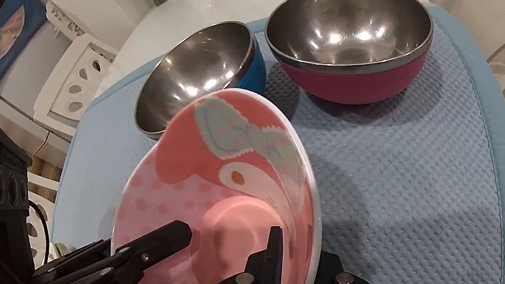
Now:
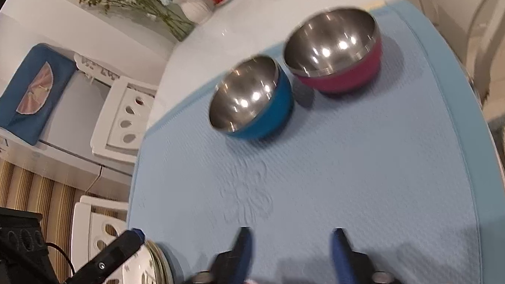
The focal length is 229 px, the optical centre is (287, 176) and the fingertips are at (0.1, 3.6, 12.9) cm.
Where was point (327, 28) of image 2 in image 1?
[348, 3]
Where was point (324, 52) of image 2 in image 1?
[330, 37]
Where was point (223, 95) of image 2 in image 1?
[165, 75]
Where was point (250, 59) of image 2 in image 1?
[215, 26]
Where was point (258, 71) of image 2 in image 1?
[222, 47]
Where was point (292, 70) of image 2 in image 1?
[275, 51]
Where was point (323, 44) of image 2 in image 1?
[332, 26]
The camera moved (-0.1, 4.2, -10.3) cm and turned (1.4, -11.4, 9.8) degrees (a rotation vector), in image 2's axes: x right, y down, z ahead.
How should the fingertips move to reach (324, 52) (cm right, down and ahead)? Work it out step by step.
In image 1: (330, 37)
Lens distortion: too large to triangulate
Depth ~ 26.7 cm
Right of the camera ~ 4.8 cm
Down from the camera ~ -16.3 cm
Offset = (right, down, depth) - fingertips = (4.8, -16.3, 26.7) - (0.1, 3.6, 12.9) = (4.7, -19.9, 13.8) cm
Between the fingers? no
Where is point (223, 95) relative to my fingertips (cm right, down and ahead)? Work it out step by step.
In image 1: (165, 75)
Lens distortion: too large to triangulate
Depth ~ 30.9 cm
Right of the camera ~ -9.3 cm
Down from the camera ~ -11.8 cm
Offset = (right, down, depth) - fingertips = (-9.3, -11.8, 30.9) - (0.1, 3.6, 12.9) = (-9.4, -15.4, 18.0) cm
Between the fingers? no
